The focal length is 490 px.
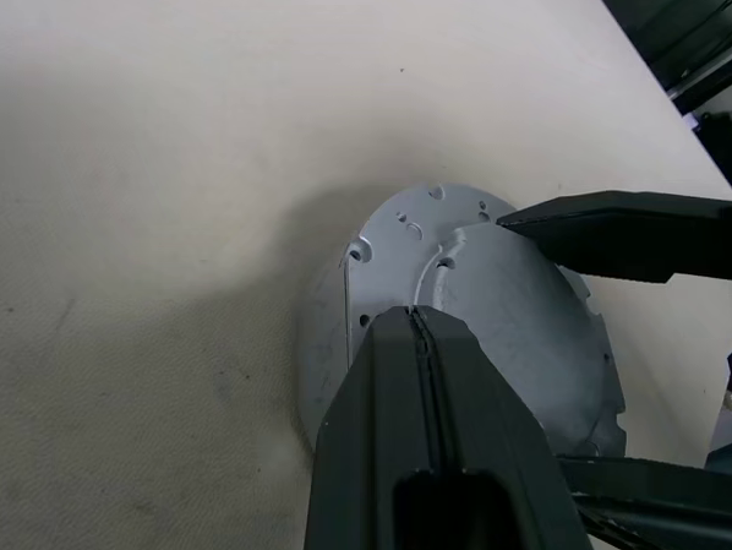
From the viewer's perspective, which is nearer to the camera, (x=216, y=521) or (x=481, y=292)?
(x=216, y=521)

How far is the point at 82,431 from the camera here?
92mm

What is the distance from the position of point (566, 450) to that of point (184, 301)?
3.91 inches

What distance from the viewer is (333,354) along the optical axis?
0.336 ft

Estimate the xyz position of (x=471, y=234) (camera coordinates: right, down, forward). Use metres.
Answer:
(0.028, -0.011, 0.129)

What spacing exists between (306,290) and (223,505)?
0.057 metres

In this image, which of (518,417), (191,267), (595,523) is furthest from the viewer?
(191,267)

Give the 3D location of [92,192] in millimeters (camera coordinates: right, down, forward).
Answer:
(-64, -19, 112)

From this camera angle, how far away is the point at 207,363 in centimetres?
11.1

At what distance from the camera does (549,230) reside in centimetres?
13.7

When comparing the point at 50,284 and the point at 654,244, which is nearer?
the point at 50,284

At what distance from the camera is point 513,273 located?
131 millimetres

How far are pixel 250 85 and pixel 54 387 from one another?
0.105 metres

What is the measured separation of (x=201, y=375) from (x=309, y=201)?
0.208 ft

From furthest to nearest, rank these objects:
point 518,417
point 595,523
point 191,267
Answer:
1. point 191,267
2. point 595,523
3. point 518,417

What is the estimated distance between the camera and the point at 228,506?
101mm

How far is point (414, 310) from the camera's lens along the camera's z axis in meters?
0.102

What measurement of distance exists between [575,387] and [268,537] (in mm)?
84

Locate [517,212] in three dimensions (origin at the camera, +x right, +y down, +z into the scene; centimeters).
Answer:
(4.5, -1.9, 14.3)

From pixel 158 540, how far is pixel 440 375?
66 millimetres

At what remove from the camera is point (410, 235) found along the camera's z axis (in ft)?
0.399

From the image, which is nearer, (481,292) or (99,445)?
(99,445)

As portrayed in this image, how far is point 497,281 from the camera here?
0.415 ft
